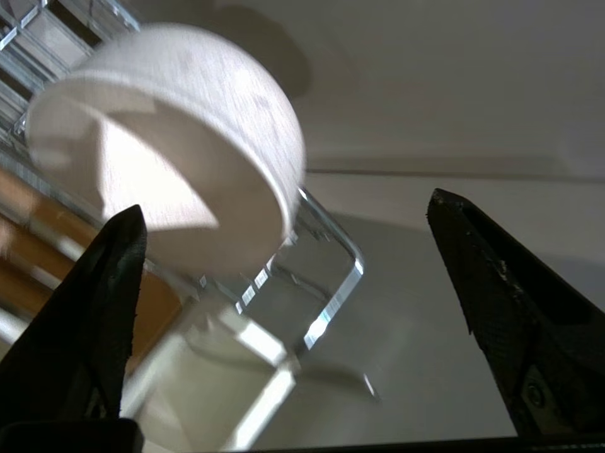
(1) Checking: how far is the point at (35, 270) from my camera right now?
[A] 6.5 inches
[B] 19.5 inches
[C] 11.2 inches
Solution: A
(2) Which is the far one, the point at (41, 185) or the point at (162, 290)?
[A] the point at (41, 185)
[B] the point at (162, 290)
Solution: B
(3) Quick sanity check: the point at (62, 260) more than 5 inches out from the camera?
[A] Yes
[B] No
Solution: A
(4) Camera-to-point at (19, 257) range?
[A] 3.8 inches
[B] 10.6 inches
[C] 6.3 inches
Solution: C
(5) What distance separates the point at (4, 173) from the camera?
[A] 2.4 inches
[B] 1.5 inches
[C] 3.8 inches
[D] 6.2 inches
Solution: D
(6) Guess how far the point at (151, 307) is from the lens.
[A] 7.8 inches
[B] 2.8 inches
[C] 4.7 inches
[D] 1.7 inches
Solution: A
(7) Now find how far the point at (35, 270) is from the point at (41, 185).
[A] 2.5 inches
[B] 0.5 inches
[C] 1.4 inches
[D] 0.8 inches
Solution: C
